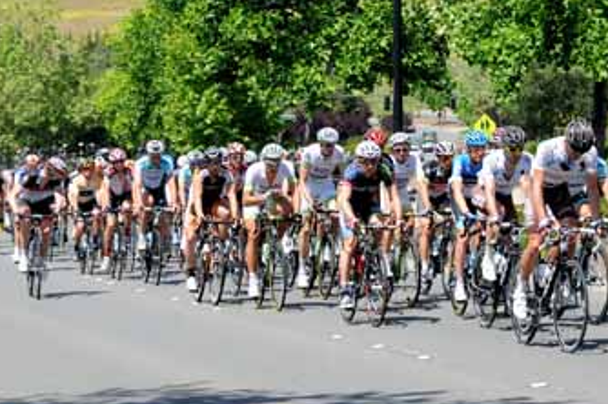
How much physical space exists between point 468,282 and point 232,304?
3322 mm

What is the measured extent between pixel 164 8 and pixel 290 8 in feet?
101

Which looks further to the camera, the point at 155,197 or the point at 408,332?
the point at 155,197

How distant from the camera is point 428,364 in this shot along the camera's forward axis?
14029mm

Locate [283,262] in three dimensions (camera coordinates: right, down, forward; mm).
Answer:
(-238, 698, 20209)

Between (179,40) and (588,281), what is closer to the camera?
(588,281)

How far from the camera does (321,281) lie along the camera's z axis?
67.4 ft

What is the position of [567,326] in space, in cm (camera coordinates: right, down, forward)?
(227, 108, 1510)

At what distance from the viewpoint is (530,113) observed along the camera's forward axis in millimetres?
77816

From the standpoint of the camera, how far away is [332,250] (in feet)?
67.3

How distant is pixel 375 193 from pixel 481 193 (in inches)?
55.3

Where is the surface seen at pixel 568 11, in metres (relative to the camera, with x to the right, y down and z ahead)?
(4.20, -3.01, 27.57)

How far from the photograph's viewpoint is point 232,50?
48.6 meters

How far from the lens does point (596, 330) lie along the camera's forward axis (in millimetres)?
16500

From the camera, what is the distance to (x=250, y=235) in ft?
65.5

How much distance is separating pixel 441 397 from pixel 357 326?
18.1ft

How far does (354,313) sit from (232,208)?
347cm

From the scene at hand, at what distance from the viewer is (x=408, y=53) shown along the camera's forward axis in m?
45.9

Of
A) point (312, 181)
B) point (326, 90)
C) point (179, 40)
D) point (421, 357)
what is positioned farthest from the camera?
point (179, 40)

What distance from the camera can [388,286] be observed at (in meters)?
17.5

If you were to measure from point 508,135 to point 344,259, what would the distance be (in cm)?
277

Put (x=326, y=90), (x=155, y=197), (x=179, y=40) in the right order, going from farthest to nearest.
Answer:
(x=179, y=40) > (x=326, y=90) > (x=155, y=197)
